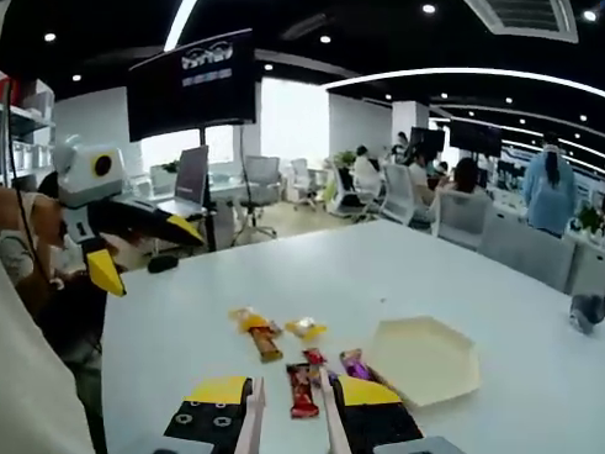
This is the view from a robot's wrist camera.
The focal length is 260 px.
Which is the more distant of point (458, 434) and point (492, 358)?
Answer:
Point (492, 358)
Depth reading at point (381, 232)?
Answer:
About 104.7cm
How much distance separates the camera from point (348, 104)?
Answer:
About 564.5cm
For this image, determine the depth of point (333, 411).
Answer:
About 7.5cm
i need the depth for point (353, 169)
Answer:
About 392.4cm
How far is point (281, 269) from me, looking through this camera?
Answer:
About 70.6cm
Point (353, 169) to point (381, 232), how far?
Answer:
About 305.1cm
